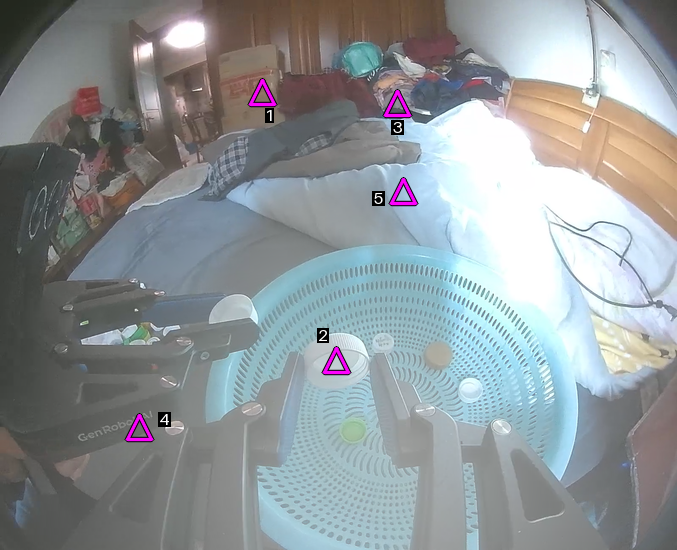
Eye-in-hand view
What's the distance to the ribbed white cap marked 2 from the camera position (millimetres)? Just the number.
117
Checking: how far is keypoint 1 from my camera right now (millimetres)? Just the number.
1264
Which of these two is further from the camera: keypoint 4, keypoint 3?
keypoint 3
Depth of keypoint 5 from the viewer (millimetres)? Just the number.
513
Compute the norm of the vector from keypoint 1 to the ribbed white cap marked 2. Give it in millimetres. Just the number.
1813
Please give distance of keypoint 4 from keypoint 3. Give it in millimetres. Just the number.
1779
